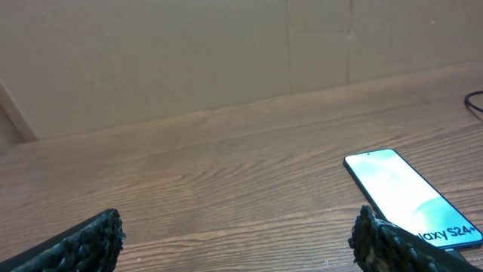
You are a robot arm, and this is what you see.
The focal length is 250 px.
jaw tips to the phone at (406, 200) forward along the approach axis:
14.9 cm
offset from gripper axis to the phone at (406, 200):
19.0 cm right; 11.7 cm down
